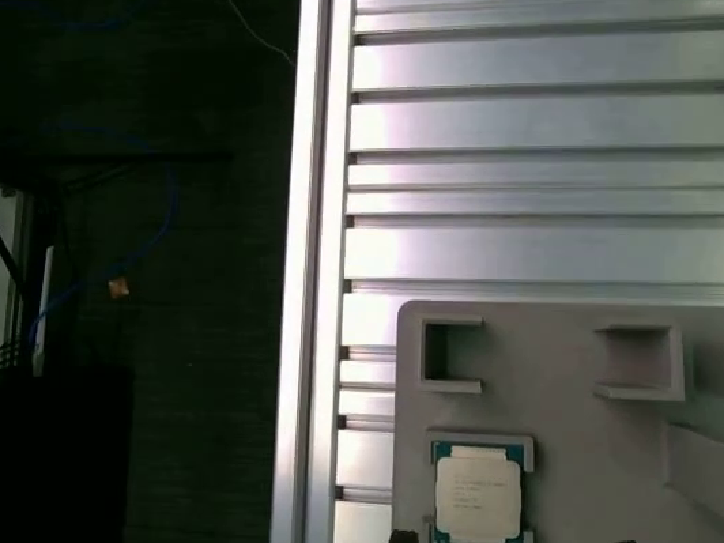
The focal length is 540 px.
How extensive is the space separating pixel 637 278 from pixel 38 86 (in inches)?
55.92

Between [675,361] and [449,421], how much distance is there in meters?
0.125

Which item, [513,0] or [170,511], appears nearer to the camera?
[513,0]

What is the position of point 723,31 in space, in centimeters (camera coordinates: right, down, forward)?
(21.3, -14.2, 30.2)

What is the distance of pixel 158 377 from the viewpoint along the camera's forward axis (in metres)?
1.188

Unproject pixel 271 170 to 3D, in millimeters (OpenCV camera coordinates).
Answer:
(-201, -226, 1213)

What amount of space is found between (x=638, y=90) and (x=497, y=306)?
15.2 cm

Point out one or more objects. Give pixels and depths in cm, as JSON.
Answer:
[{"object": "cpu", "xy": [478, 497], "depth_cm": 29.1}]

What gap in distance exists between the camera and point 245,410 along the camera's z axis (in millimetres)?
1173

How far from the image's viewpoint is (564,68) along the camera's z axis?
307 mm

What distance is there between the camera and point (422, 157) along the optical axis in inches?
12.28

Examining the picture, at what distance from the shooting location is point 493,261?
0.993 feet

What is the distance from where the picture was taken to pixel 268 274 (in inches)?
46.85

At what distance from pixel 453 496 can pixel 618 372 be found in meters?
0.115

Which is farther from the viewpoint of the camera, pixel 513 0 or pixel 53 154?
pixel 53 154

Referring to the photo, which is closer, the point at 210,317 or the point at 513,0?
the point at 513,0

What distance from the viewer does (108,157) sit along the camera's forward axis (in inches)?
47.14

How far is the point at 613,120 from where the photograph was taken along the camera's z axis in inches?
11.93
